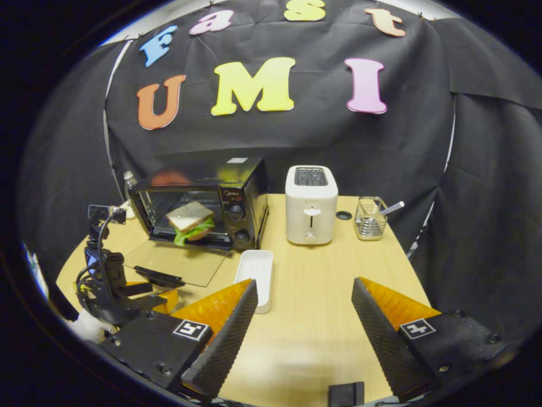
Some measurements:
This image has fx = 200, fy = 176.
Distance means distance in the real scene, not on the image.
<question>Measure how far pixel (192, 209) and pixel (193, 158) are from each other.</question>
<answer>436 millimetres</answer>
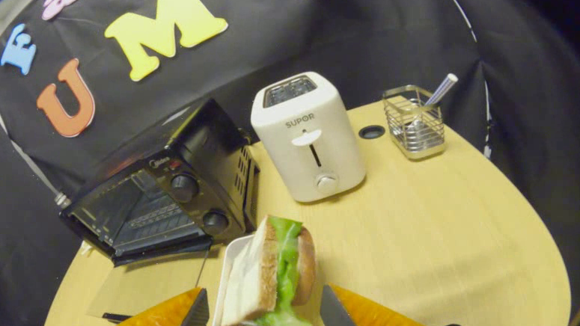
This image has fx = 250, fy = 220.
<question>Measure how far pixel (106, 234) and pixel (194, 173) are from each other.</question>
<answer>308 millimetres</answer>
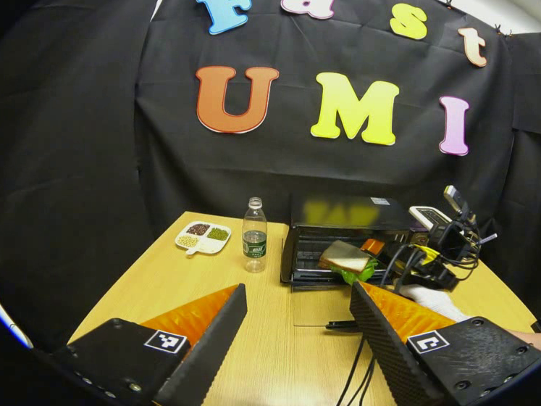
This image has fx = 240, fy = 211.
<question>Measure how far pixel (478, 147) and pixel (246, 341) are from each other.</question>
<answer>1157 millimetres</answer>
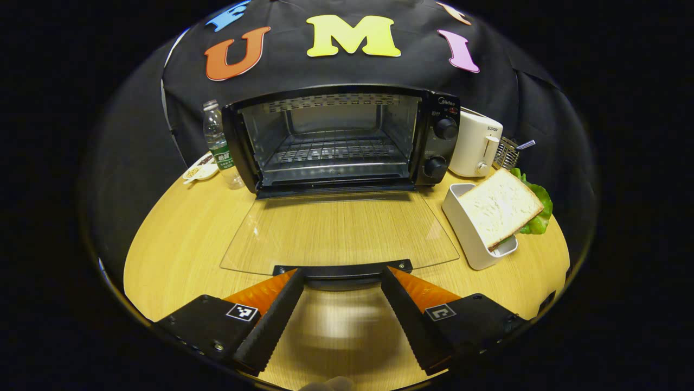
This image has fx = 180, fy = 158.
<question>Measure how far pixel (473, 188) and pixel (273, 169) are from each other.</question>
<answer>334 millimetres</answer>
